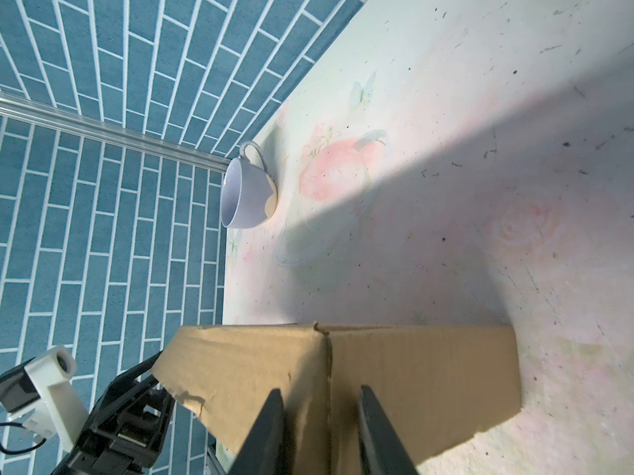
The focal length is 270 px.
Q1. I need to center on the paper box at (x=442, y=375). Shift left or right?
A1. right

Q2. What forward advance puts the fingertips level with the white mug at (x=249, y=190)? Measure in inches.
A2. 15.0

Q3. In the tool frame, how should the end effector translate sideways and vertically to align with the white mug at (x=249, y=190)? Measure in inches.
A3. 4.6 to the left; 1.4 down

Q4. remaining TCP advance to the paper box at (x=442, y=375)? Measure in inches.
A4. 0.9

